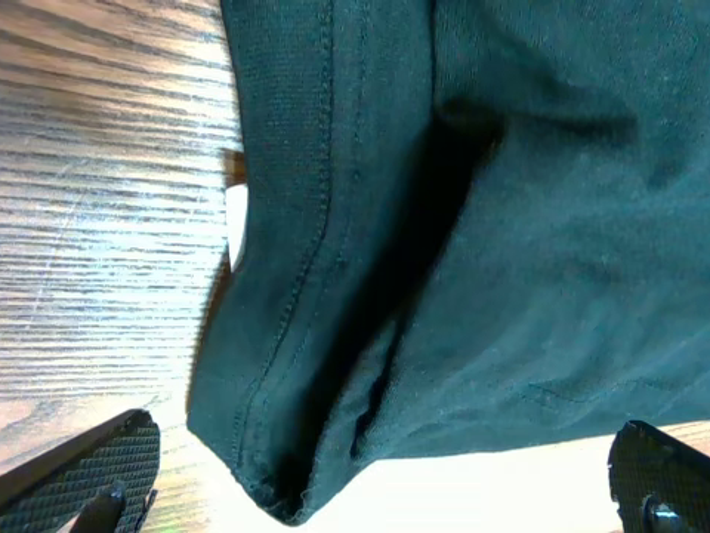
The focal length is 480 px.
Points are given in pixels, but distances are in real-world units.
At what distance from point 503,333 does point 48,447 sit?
5.78 inches

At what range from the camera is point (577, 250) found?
0.426 feet

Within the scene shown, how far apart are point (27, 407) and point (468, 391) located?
131 mm

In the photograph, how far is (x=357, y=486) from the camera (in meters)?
0.22

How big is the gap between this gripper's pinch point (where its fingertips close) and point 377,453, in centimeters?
6.7

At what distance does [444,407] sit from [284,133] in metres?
0.09

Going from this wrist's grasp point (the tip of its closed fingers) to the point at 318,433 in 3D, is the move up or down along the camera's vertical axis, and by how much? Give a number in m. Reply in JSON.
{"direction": "down", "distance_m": 0.023}

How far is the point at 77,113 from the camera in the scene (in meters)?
0.10

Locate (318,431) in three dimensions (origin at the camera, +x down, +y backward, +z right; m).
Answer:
(0.056, -0.164, -0.012)

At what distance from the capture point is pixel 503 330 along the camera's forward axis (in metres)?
0.13

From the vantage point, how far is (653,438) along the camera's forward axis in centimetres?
7.8

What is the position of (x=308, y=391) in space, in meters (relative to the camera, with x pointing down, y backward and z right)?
(0.040, -0.153, -0.014)

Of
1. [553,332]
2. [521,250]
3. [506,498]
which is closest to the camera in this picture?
[521,250]

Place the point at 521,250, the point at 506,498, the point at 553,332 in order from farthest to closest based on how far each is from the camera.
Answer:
1. the point at 506,498
2. the point at 553,332
3. the point at 521,250

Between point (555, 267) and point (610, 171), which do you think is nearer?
point (610, 171)

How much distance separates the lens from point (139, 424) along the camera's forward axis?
92mm

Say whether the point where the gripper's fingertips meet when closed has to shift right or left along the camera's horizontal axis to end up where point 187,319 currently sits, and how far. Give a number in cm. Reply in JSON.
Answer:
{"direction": "left", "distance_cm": 5.2}

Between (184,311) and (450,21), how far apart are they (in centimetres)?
10.0

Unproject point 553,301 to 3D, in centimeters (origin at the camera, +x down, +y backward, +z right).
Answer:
(1.0, -13.4, 5.7)

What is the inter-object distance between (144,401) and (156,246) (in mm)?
60

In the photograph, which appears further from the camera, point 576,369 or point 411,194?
point 576,369

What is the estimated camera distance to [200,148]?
0.11 metres

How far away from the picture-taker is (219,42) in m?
0.10

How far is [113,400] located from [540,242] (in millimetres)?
134

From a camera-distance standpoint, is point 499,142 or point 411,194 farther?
point 411,194

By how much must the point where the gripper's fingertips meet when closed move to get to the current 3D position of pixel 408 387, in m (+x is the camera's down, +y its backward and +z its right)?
(-0.001, -0.035, 0.009)

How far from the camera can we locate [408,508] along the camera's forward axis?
24.3 centimetres
